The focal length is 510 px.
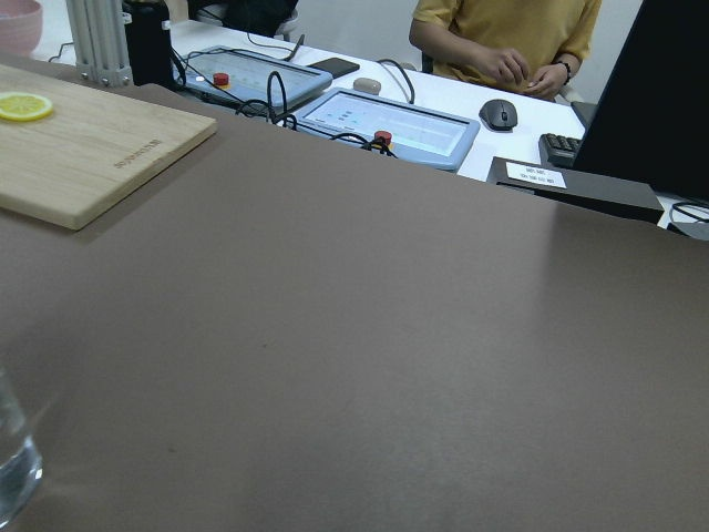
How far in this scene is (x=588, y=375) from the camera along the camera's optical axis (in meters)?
0.387

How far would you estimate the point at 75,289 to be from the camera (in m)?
0.391

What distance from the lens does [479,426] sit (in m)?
0.339

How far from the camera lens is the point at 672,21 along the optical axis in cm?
50.6

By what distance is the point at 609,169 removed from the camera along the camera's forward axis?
60.4cm

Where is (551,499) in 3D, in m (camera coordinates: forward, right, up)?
(0.305, 0.116, -0.140)

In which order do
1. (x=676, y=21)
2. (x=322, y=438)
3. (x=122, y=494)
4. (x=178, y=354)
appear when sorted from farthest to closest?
1. (x=676, y=21)
2. (x=178, y=354)
3. (x=322, y=438)
4. (x=122, y=494)

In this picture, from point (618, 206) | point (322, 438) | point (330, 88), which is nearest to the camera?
point (322, 438)

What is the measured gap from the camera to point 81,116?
582 millimetres

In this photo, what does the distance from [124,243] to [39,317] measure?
3.88 inches

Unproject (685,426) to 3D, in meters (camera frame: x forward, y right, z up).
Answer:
(0.360, 0.232, -0.114)

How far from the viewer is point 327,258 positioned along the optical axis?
1.508 ft

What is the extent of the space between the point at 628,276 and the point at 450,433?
278mm

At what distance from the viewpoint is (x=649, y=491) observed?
316 mm

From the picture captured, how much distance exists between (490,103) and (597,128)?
49.6cm

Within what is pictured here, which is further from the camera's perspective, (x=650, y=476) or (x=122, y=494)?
(x=650, y=476)

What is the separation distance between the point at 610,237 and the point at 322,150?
341 millimetres

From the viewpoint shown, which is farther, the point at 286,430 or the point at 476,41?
the point at 476,41

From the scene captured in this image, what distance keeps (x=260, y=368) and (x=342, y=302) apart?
0.306 feet

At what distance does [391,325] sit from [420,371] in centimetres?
4.9

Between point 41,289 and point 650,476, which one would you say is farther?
point 41,289

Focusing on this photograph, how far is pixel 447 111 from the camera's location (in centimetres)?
105.3

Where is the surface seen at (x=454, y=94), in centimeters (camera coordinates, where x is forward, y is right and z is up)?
(113.2, 21.8, 37.5)
